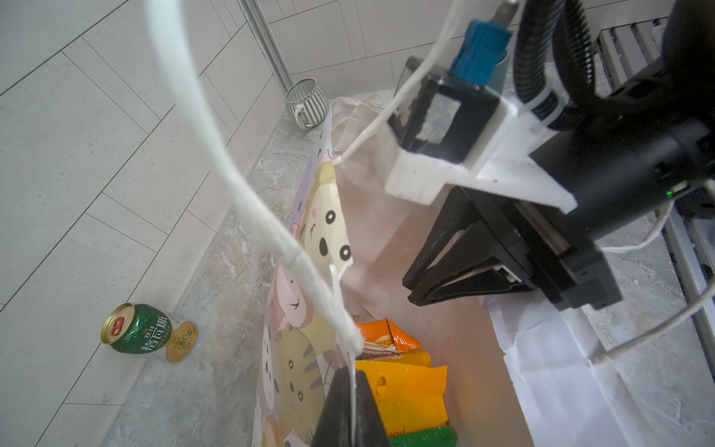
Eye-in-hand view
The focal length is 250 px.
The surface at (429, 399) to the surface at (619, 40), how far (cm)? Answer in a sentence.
The Euclidean distance from the surface at (429, 399) to the surface at (619, 40) measures 68.5 cm.
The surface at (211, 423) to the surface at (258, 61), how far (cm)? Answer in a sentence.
The Euclidean distance from the surface at (211, 423) to the surface at (258, 61) measures 75.8 cm.
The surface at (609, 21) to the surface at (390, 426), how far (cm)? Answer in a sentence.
The Euclidean distance from the surface at (609, 21) to the surface at (390, 426) measures 75.4 cm.
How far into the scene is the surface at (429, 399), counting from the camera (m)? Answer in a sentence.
The surface at (429, 399) is at a depth of 0.237 m.
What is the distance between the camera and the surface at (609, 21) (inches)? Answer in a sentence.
Looking through the camera, the surface at (609, 21) is about 18.7 in away.
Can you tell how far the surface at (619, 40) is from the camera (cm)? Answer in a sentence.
The camera sees the surface at (619, 40) at a depth of 46.4 cm.
